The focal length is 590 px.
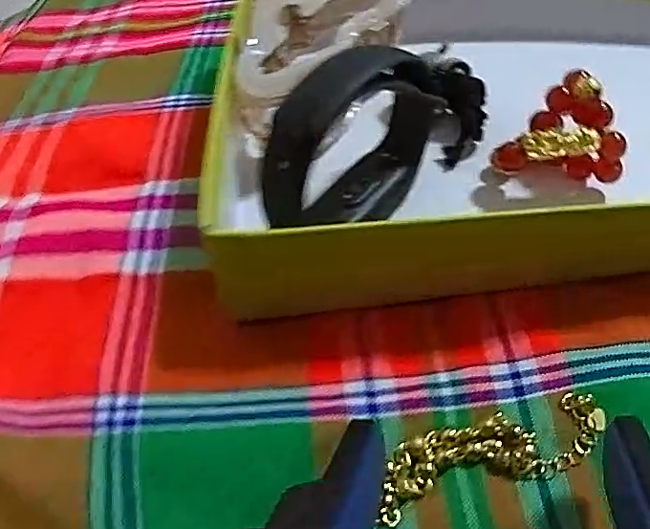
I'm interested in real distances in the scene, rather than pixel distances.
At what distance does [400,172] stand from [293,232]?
5.7 cm

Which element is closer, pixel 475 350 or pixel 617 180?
pixel 475 350

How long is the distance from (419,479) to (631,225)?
8.3 centimetres

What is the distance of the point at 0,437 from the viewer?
13.8 cm

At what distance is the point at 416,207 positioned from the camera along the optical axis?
0.178 metres

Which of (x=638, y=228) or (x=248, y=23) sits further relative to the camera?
(x=248, y=23)

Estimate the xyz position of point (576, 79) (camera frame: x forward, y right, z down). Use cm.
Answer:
(16.9, 7.8, -6.0)

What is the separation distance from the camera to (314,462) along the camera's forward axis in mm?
130

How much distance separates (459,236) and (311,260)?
0.035 metres

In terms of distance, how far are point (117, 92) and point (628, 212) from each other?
0.688 feet

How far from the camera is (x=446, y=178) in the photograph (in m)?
0.186

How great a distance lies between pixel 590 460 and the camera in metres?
0.123

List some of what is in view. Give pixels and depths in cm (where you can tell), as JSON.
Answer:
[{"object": "plaid cloth", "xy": [23, 294], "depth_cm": 16.9}, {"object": "gold chain", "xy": [491, 451]}, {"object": "black band", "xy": [348, 150]}, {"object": "yellow-green tray", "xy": [558, 251], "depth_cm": 14.2}, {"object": "red bead bracelet", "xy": [568, 136]}]

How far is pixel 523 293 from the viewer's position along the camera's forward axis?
154 millimetres

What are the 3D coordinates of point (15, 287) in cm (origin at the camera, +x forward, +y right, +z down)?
(17.1, -10.1, 0.6)

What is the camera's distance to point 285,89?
175mm

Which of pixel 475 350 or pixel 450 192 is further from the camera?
pixel 450 192

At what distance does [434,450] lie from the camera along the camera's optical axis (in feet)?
0.422
